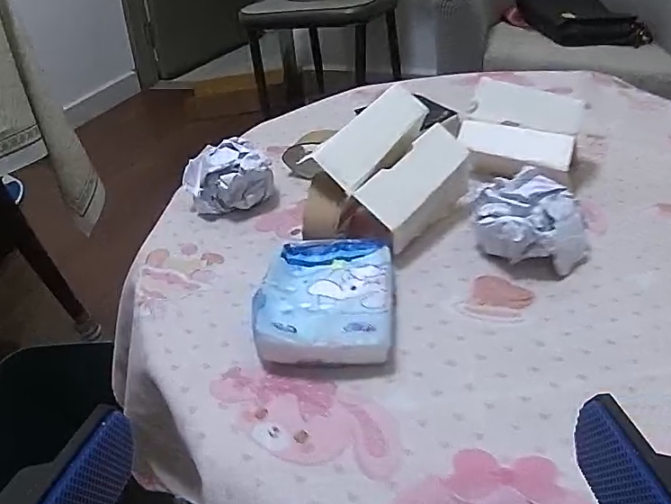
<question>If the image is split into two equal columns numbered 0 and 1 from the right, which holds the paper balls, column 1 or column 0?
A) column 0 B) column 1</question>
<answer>B</answer>
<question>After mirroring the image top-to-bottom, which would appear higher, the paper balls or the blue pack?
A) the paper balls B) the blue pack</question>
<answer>B</answer>
